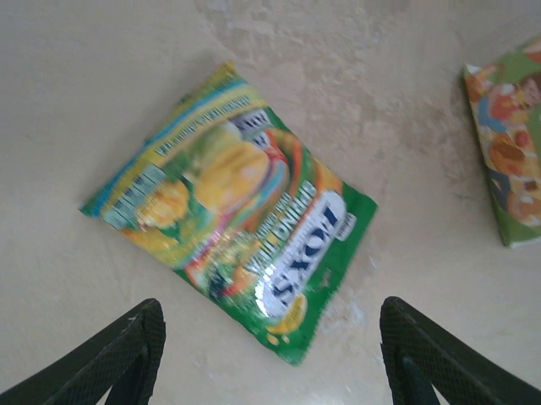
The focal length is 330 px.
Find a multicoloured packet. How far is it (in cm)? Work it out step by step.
Pixel: (504, 89)
Edge pixels: (502, 57), (502, 238)
Size in the image = 238 - 57 = 181 px
Physical size ≈ 18.3 cm
Distance from the camera = focal length × physical size / size in the image = 330 × 18.3 / 181 = 33.4 cm
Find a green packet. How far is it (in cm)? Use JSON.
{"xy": [222, 194], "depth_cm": 19.6}
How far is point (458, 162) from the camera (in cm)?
34.2
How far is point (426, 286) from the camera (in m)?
0.294
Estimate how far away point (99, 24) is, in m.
0.212
